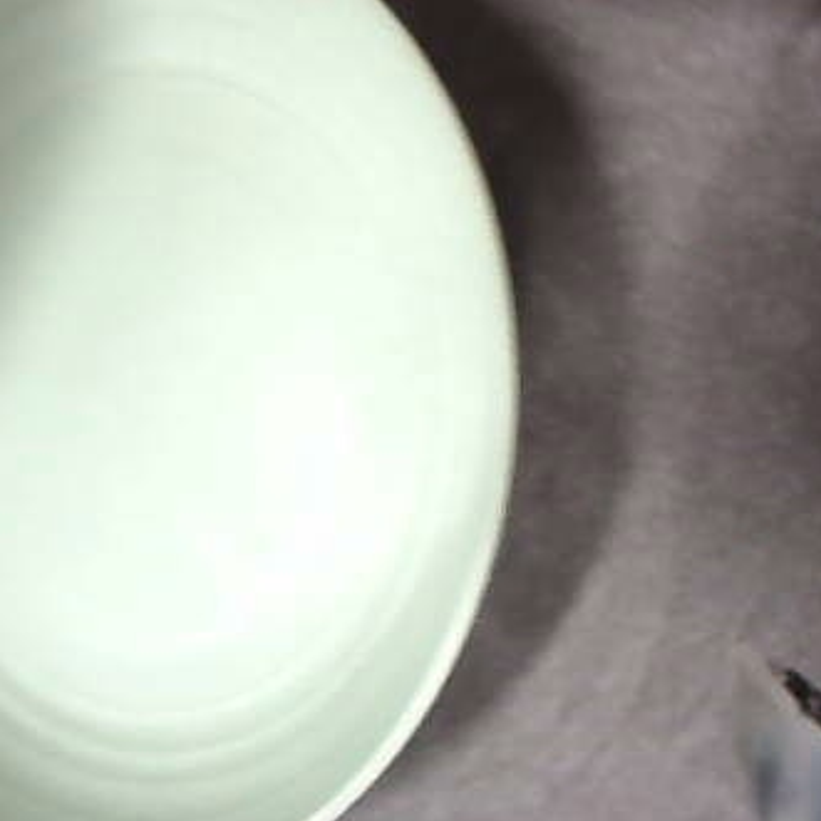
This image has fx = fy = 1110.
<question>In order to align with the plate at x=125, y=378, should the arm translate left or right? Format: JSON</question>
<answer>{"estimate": "left"}</answer>
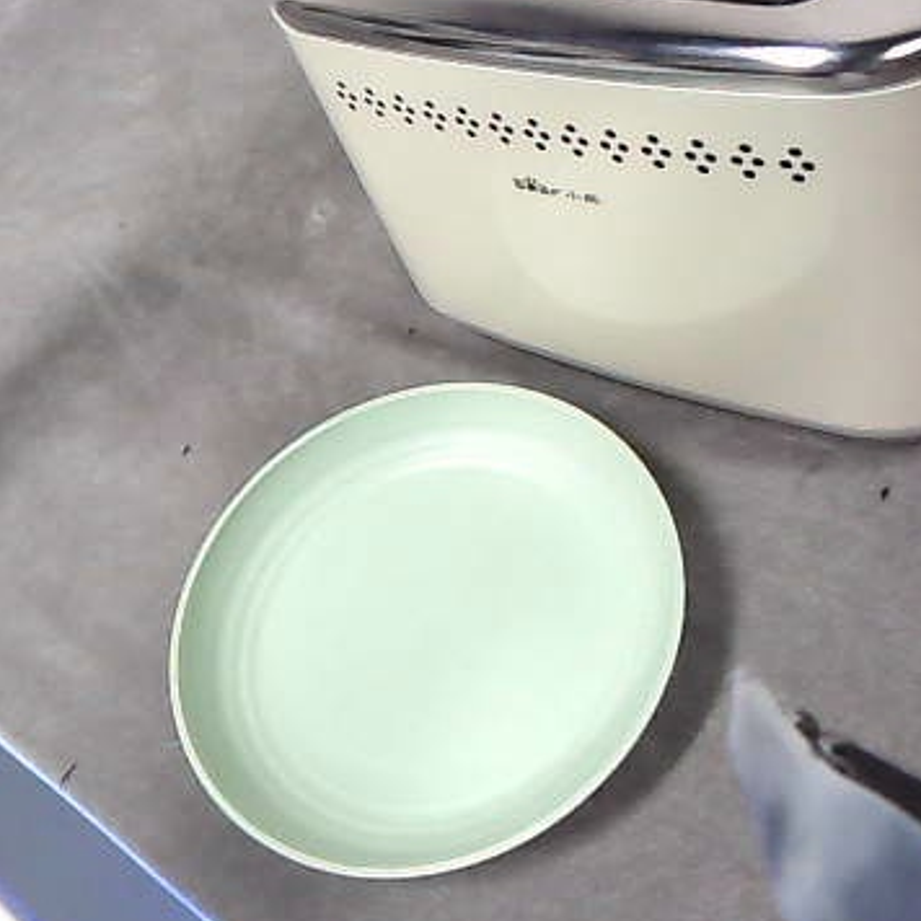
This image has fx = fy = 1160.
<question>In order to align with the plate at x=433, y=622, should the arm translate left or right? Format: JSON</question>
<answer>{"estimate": "right"}</answer>
